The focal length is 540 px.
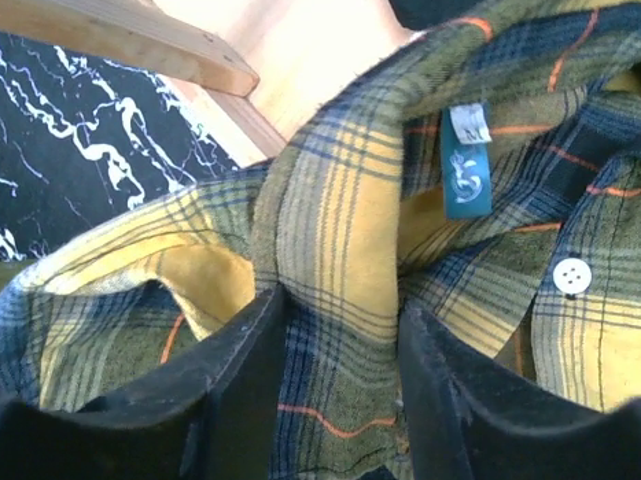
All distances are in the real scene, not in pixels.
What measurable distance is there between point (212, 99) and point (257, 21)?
7.3 cm

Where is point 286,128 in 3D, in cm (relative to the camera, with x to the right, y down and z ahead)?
(-2.2, -7.1, 34.5)

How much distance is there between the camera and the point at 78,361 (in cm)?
18.8

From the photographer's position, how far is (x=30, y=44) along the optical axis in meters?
0.446

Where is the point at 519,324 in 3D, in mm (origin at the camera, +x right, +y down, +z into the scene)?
(72, 31, 191)

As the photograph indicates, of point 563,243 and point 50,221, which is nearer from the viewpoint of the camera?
point 563,243

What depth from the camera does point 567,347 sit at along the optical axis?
0.180m

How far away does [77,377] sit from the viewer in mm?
190

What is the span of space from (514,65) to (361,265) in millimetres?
70

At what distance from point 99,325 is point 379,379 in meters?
0.100

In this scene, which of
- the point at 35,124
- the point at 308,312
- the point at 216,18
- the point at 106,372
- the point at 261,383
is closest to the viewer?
the point at 261,383

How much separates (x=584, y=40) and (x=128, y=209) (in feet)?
1.154

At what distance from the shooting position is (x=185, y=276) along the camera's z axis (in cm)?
15.4

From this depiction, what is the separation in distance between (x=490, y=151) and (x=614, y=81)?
0.231ft

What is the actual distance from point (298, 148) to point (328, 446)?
8.1 centimetres

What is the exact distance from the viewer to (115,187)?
1.377 feet

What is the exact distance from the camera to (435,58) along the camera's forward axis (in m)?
0.119

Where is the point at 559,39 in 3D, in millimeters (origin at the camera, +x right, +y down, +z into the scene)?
(64, -54, 139)

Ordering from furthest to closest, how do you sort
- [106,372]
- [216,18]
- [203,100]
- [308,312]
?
[216,18], [203,100], [106,372], [308,312]

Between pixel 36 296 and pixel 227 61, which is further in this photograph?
pixel 227 61

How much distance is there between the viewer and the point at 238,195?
0.468 feet

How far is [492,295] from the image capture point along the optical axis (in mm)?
173

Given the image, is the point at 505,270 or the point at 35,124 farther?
the point at 35,124
